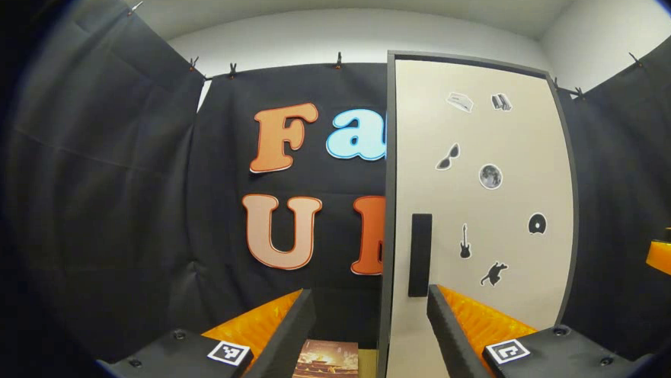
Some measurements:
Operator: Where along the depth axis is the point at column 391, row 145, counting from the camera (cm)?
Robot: Depth: 40.6 centimetres.
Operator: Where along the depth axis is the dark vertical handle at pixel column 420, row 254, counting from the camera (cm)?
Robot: Depth: 36.8 centimetres.
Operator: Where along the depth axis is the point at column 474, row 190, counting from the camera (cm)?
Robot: Depth: 37.7 centimetres.
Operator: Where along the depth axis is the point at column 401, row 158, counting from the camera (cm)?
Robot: Depth: 40.4 centimetres.
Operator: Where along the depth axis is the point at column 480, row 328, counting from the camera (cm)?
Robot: Depth: 8.1 centimetres.
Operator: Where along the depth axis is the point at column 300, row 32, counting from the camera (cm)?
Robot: Depth: 158.0 centimetres.
